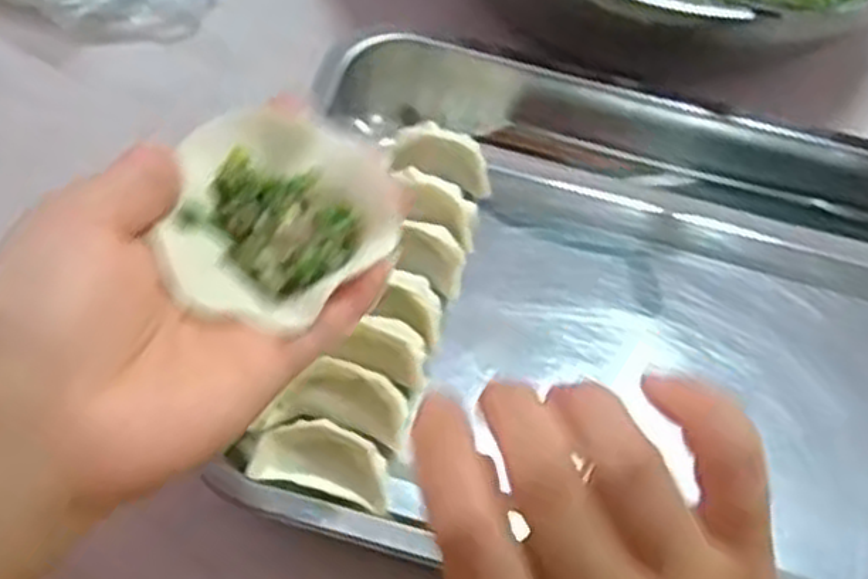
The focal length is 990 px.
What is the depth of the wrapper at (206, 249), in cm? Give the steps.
Edge pixels: (151, 233), (400, 233)
Actual size ≈ 7.5 cm
Size in pixels = 400 - 151 = 249 px
Depth = focal length · actual size / size in pixels = 990 · 7.5 / 249 = 29.8 cm
